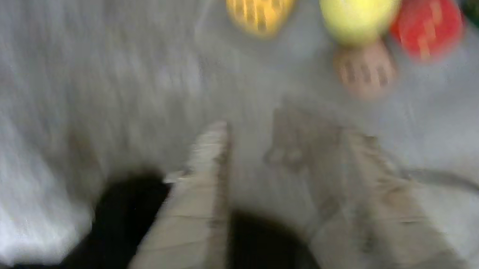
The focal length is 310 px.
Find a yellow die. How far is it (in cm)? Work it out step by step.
Pixel: (260, 1)
Opposite edges: (227, 10), (290, 10)
Size in the image = 290 - 227 = 63 px
Real size: about 5.3 cm
Distance from the camera = focal length * real size / size in the image = 310 * 5.3 / 63 = 26.1 cm
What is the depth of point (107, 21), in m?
0.34
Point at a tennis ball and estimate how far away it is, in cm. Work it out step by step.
Pixel: (359, 4)
Opposite edges: (322, 13), (396, 13)
Size in the image = 396 - 322 = 74 px
Real size: about 5.7 cm
Distance from the camera = focal length * real size / size in the image = 310 * 5.7 / 74 = 23.9 cm
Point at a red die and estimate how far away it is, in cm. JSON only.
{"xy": [426, 30], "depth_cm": 24.2}
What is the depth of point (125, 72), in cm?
37.6
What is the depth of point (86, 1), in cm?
32.5
